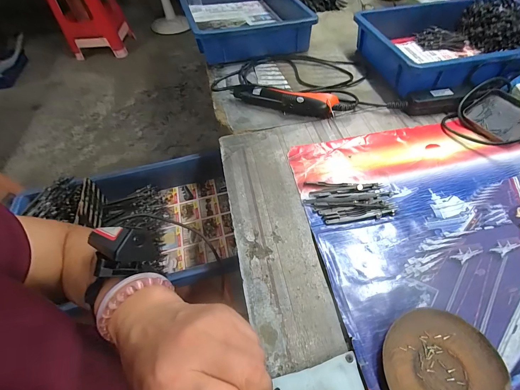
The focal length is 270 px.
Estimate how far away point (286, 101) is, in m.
0.50
